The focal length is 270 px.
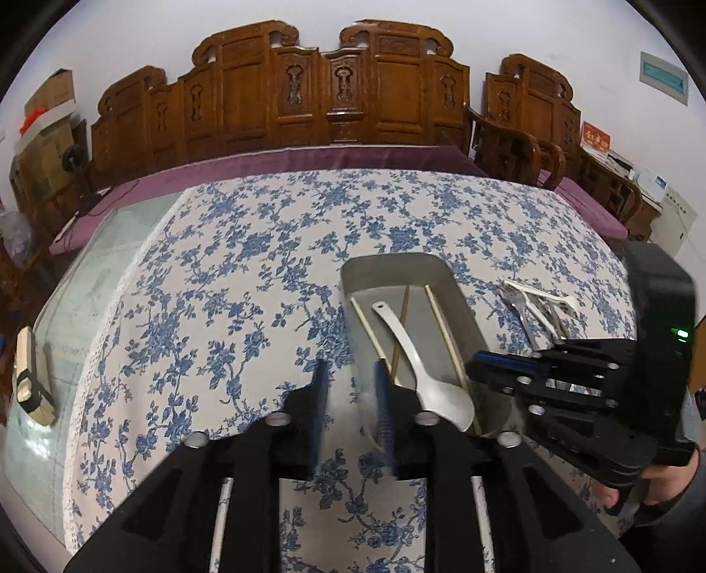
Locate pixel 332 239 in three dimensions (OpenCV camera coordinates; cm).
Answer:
(-3.0, -9.2, 40.5)

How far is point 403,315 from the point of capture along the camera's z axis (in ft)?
1.013

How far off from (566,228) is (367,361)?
59.2cm

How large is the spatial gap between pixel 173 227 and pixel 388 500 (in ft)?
1.844

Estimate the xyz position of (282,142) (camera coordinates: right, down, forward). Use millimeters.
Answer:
(-317, -714, 1052)

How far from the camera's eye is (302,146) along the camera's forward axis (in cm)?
106.7

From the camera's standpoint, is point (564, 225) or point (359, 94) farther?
point (359, 94)

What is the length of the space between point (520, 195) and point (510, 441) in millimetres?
713

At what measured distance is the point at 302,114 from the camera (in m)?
0.988

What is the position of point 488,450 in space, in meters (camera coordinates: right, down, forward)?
(0.039, 0.043, 0.062)

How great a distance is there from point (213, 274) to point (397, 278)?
25.8 centimetres

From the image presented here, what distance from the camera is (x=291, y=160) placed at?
0.925 metres

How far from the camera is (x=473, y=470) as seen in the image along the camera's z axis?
5.9 cm

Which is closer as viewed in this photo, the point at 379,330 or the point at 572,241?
the point at 379,330

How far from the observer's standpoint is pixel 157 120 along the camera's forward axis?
87.8cm

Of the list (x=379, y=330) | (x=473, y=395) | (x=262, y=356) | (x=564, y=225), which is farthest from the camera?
(x=564, y=225)

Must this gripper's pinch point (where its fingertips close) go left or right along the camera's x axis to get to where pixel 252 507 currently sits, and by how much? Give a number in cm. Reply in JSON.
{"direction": "left", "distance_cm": 2.3}

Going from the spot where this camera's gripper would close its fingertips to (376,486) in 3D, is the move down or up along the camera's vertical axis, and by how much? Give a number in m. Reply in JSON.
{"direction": "down", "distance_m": 0.124}

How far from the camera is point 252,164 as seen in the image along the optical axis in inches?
36.18

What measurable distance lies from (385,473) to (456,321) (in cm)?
17.1

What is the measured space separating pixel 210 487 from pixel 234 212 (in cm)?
50.4

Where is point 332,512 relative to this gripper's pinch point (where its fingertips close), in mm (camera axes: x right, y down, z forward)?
(-17, 142, 44)

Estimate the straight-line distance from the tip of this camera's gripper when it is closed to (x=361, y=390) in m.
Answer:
0.132

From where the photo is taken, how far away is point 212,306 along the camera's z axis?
316 mm

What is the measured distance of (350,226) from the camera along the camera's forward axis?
429mm

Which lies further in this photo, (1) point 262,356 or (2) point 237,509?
(1) point 262,356

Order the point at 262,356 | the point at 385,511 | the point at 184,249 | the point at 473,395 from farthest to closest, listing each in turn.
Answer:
the point at 184,249 → the point at 262,356 → the point at 473,395 → the point at 385,511
